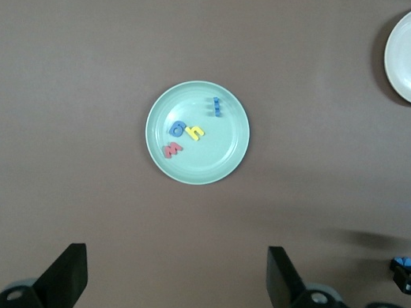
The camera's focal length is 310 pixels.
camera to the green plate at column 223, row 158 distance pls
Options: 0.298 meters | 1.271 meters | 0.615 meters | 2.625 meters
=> 0.615 meters
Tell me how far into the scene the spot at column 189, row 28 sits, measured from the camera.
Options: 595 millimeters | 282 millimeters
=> 595 millimeters
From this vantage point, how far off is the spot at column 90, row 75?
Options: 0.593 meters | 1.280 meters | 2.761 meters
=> 0.593 meters
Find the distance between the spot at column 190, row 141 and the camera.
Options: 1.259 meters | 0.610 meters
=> 0.610 meters
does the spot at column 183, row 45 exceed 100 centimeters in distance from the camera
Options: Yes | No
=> No
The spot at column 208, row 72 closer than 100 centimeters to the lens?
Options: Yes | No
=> Yes
